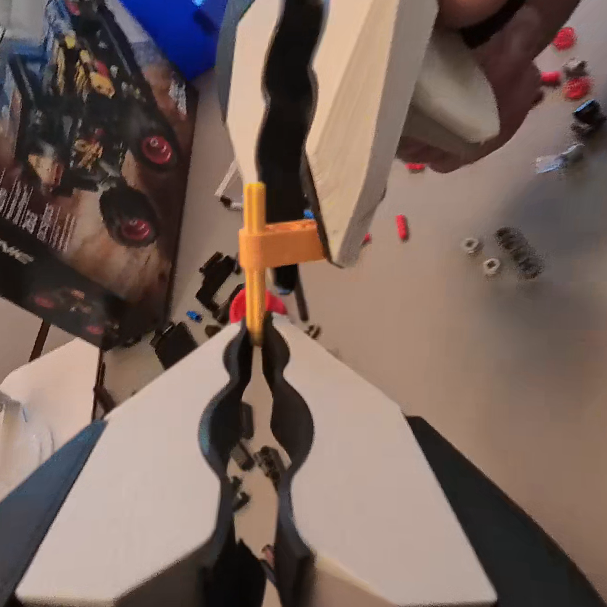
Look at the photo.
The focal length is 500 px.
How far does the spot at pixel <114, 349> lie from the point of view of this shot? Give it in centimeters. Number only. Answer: 40.4
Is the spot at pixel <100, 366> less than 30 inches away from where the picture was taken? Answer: yep
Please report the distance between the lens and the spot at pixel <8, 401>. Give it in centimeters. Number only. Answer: 42.3
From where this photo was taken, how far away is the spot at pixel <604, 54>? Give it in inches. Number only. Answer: 11.2
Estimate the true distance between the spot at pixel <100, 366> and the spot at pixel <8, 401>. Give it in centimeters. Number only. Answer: 10.7
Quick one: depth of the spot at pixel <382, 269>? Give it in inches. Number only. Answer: 11.6
